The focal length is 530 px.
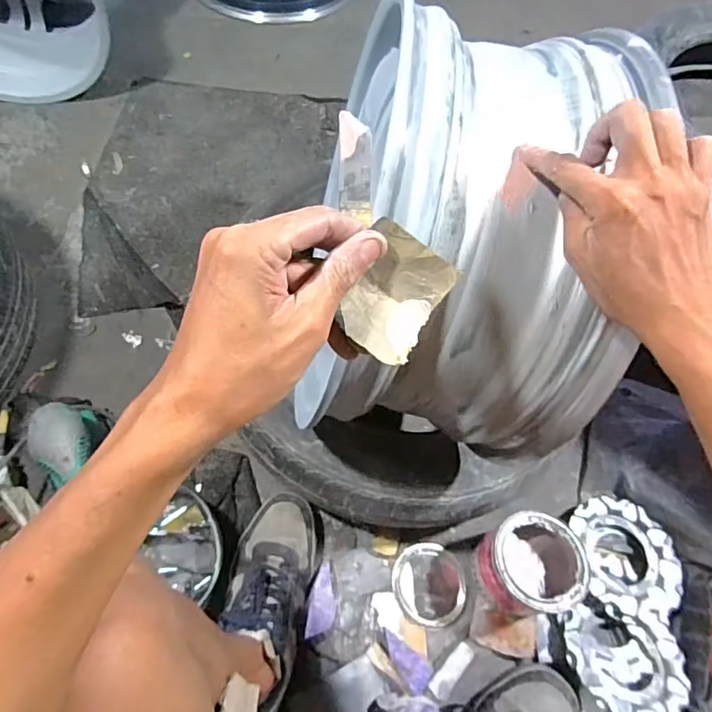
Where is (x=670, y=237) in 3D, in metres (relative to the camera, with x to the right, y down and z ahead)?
(0.185, -0.074, 0.327)

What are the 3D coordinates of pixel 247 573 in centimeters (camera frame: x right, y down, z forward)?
(-14.2, 26.9, 69.7)

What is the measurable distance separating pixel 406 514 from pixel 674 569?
36.8 centimetres

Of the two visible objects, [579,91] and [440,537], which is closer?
[579,91]

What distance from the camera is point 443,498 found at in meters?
0.64

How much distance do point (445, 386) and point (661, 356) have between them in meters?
0.18

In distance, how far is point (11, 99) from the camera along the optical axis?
100.2 centimetres

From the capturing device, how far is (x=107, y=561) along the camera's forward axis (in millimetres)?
239

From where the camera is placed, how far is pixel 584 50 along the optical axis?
1.453 feet

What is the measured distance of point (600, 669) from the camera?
2.370 ft

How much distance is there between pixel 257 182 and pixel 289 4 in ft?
2.19

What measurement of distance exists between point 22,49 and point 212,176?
59.6 centimetres

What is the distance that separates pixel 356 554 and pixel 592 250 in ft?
1.81

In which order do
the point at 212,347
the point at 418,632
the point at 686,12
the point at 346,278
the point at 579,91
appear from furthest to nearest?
the point at 686,12 → the point at 418,632 → the point at 579,91 → the point at 346,278 → the point at 212,347

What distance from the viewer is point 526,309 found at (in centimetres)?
41.7

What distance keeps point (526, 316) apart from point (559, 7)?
1.18 meters

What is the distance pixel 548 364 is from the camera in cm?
44.0

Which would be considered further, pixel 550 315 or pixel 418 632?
pixel 418 632

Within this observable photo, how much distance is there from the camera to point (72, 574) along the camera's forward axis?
22.8cm

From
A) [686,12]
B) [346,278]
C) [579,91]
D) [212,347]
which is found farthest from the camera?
[686,12]

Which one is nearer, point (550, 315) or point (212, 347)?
point (212, 347)

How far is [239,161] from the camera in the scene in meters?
0.97

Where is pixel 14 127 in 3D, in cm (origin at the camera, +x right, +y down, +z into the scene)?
(-70.7, -47.3, 96.7)
